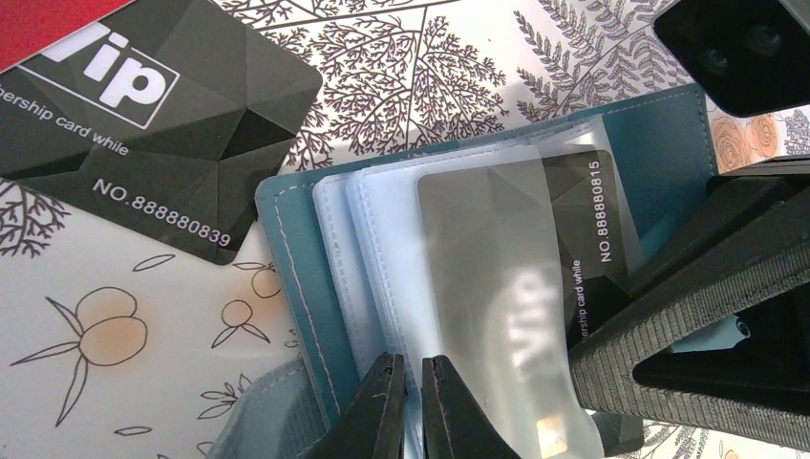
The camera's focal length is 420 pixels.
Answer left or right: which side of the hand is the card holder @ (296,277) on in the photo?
left
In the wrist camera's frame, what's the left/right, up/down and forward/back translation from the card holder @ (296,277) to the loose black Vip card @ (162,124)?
left: 2.7 cm, up: 3.3 cm, back: 0.6 cm
